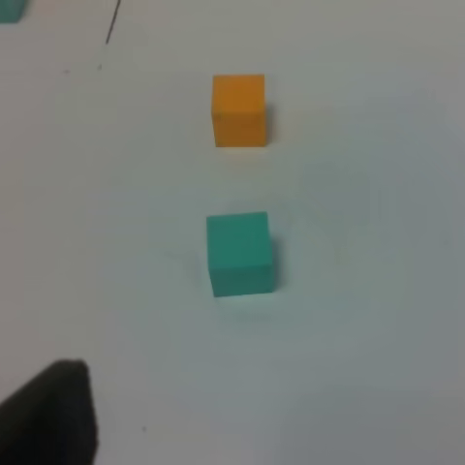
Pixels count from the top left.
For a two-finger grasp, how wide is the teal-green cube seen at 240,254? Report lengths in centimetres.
4cm.

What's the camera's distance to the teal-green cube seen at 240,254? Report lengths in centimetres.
37cm.

